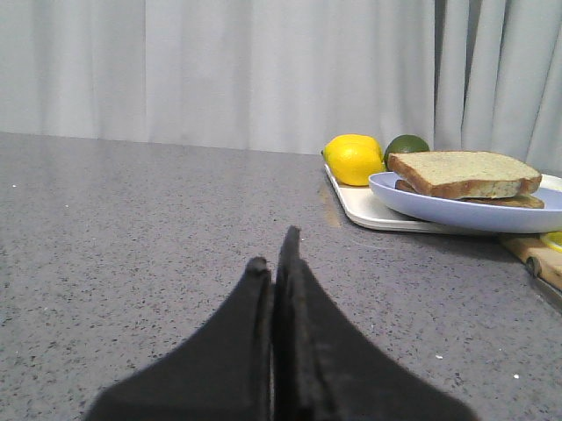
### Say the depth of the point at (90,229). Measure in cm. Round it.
41 cm

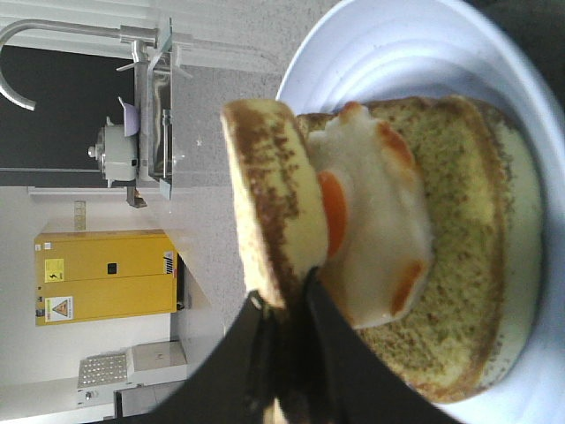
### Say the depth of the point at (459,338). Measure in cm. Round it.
13 cm

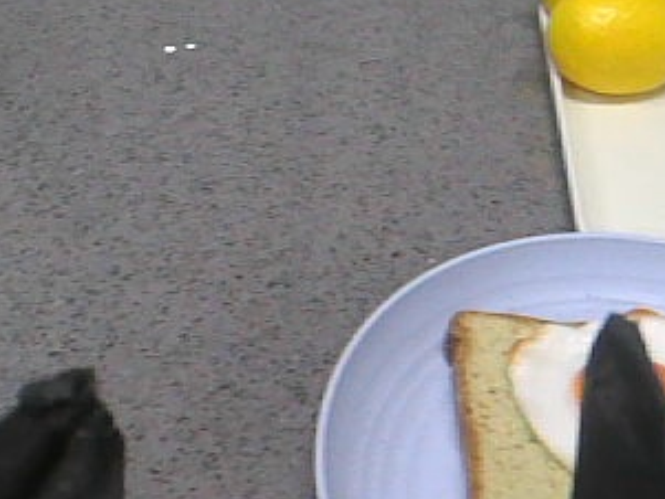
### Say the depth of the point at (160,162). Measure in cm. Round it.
51 cm

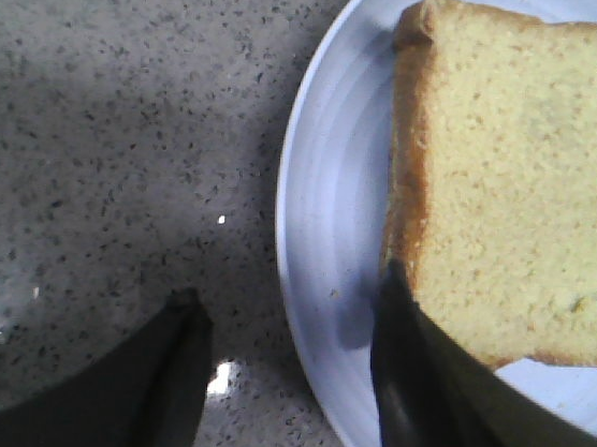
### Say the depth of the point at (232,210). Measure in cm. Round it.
18 cm

